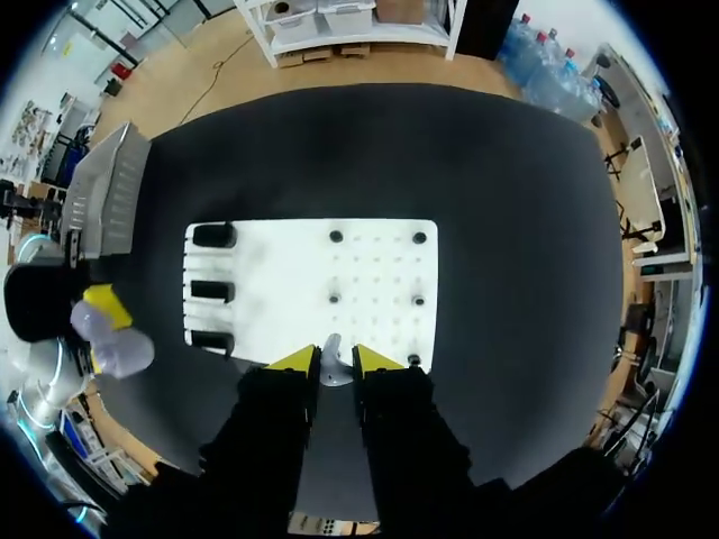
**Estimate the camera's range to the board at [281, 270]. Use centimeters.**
23.8

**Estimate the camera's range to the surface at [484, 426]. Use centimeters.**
20.3

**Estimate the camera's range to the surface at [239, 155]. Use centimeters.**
26.4

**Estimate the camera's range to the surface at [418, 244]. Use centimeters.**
22.3

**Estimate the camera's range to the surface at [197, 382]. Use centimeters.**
25.0

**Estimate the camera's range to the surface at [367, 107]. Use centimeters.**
24.5

